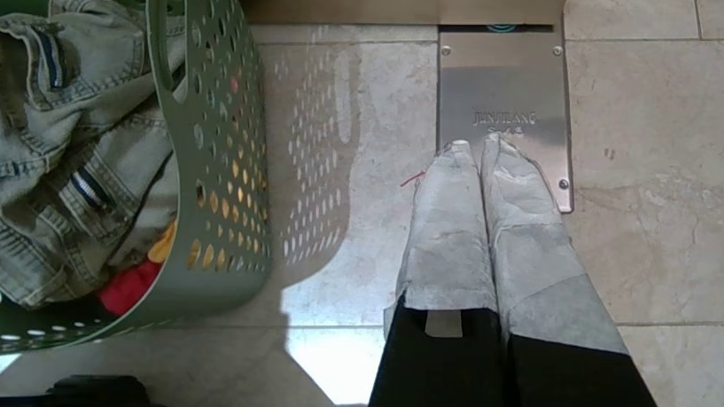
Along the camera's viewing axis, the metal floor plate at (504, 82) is 660 mm out.
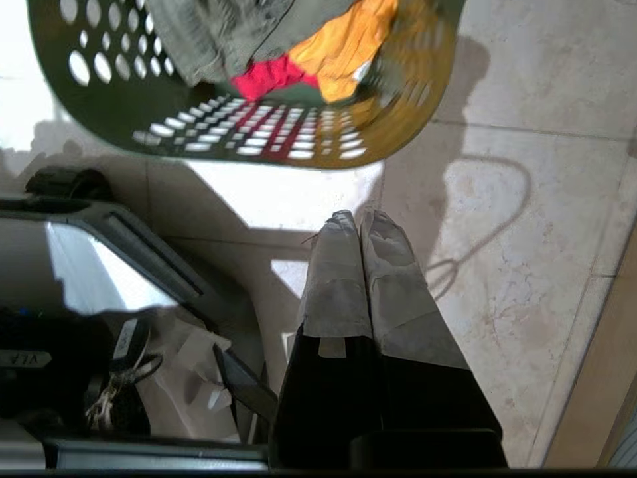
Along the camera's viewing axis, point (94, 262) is 392 mm out.
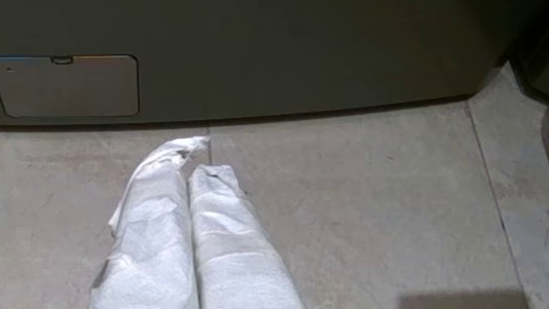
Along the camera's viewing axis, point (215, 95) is 799 mm out.
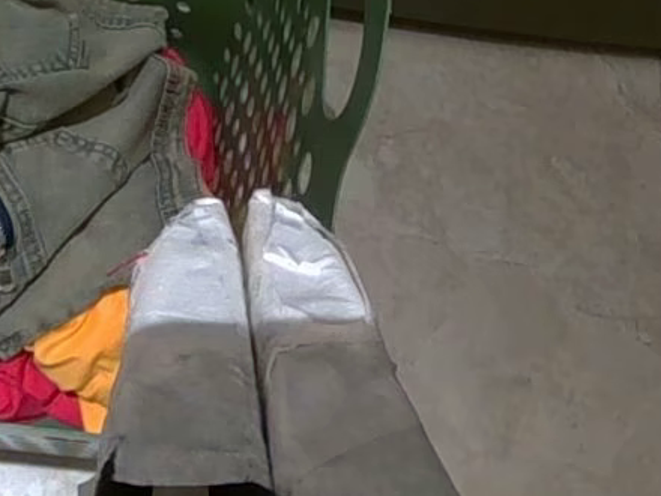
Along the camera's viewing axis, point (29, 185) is 558 mm out.
